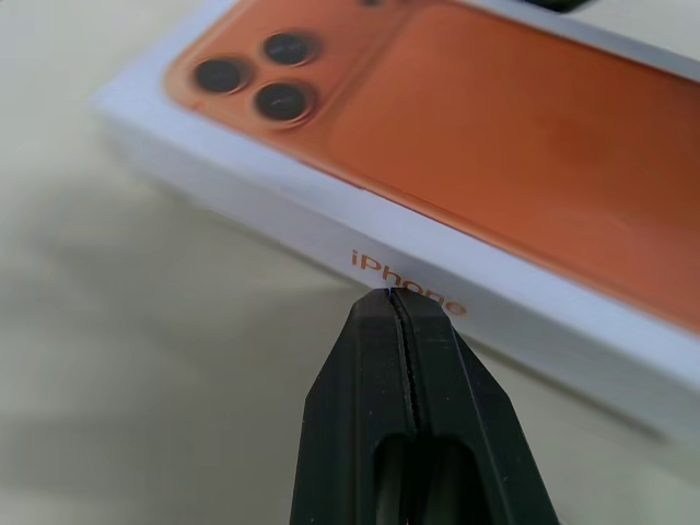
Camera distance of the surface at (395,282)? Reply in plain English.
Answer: The z-distance from the camera to the surface at (395,282) is 3.6in.
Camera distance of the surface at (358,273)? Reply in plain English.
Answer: The z-distance from the camera to the surface at (358,273) is 3.8in.
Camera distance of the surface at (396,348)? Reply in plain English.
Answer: The z-distance from the camera to the surface at (396,348) is 2.7in.
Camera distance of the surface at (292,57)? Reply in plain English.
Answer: The z-distance from the camera to the surface at (292,57) is 4.0in.
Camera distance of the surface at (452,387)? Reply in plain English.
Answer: The z-distance from the camera to the surface at (452,387) is 2.4in.
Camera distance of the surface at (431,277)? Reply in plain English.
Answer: The z-distance from the camera to the surface at (431,277) is 3.3in.
